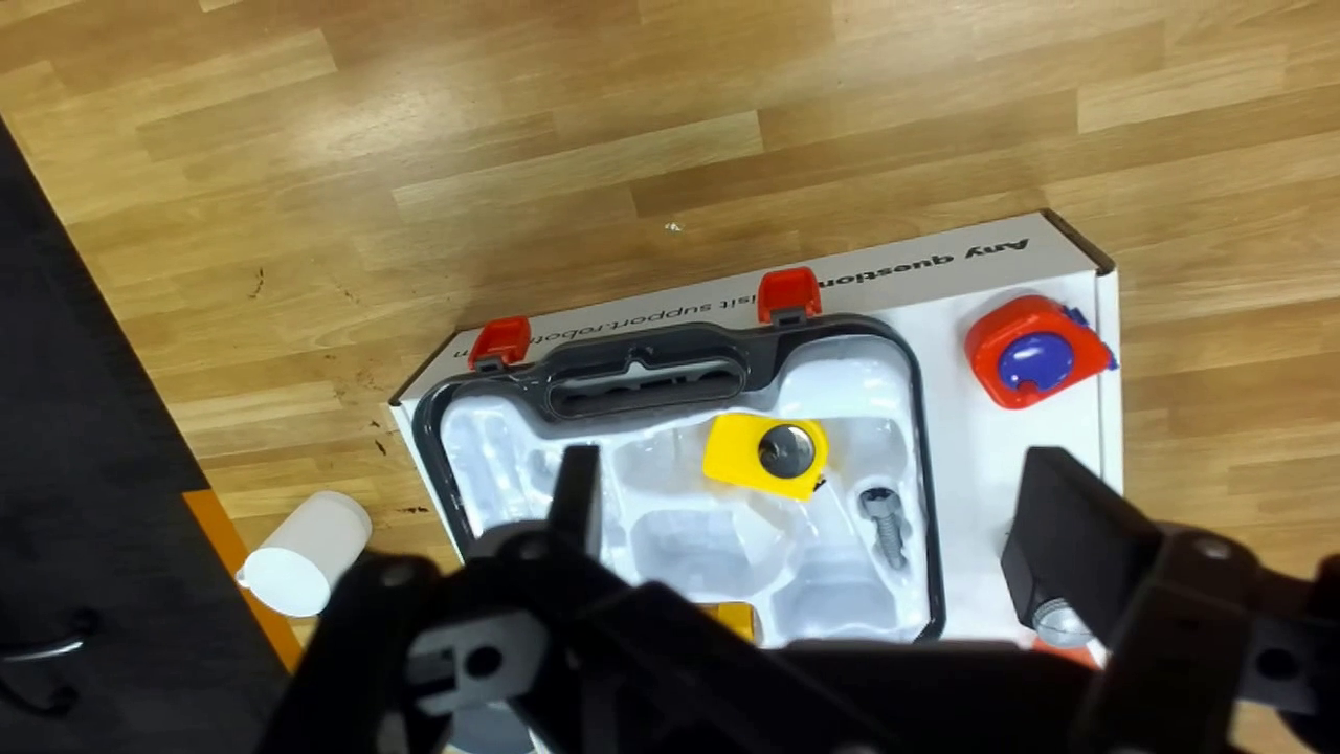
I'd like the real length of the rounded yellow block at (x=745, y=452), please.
Roughly 65 mm
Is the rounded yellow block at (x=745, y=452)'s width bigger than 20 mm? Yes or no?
Yes
